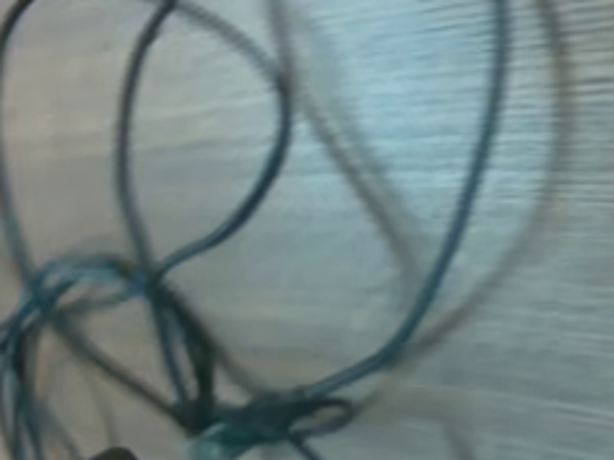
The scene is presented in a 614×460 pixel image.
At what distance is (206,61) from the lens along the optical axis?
1.052 feet

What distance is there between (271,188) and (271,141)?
16mm

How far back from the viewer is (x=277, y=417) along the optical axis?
0.309 meters

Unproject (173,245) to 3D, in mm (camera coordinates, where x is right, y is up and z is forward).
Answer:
(-49, -5, 341)

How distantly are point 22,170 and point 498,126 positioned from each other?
0.826 feet

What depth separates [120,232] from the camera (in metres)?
0.364

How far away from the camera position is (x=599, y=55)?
214 mm

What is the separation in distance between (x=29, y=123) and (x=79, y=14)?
59mm

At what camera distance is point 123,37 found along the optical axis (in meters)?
0.354

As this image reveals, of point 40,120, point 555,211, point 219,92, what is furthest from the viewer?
point 40,120

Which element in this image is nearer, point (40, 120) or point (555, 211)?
point (555, 211)

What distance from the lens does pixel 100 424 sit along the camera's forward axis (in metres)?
0.384

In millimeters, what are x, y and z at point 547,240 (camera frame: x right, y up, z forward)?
(67, -3, 229)

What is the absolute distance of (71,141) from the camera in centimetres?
38.3

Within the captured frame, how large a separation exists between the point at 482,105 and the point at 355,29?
0.179 ft

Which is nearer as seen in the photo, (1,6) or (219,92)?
(219,92)

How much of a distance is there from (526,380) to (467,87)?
0.087 meters

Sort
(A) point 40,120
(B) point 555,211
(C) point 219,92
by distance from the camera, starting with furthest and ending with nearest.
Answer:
(A) point 40,120 → (C) point 219,92 → (B) point 555,211

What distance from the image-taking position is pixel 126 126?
0.357 m

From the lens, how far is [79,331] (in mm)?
390

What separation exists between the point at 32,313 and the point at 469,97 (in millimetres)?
251

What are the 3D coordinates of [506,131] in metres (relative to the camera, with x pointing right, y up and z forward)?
(0.057, 0.028, 0.236)
